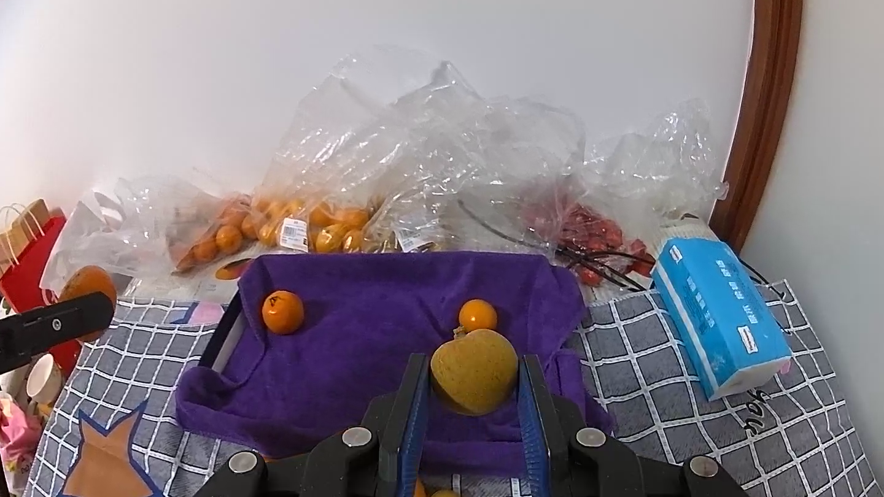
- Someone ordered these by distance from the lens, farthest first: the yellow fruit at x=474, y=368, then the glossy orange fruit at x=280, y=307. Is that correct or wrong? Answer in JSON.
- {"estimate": "wrong"}
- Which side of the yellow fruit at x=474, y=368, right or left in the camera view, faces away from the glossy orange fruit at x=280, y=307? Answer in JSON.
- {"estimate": "right"}
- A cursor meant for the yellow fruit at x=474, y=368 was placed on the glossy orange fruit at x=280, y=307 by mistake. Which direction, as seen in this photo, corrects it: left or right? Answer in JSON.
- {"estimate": "right"}
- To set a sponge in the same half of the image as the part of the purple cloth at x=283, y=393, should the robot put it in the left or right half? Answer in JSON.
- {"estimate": "left"}
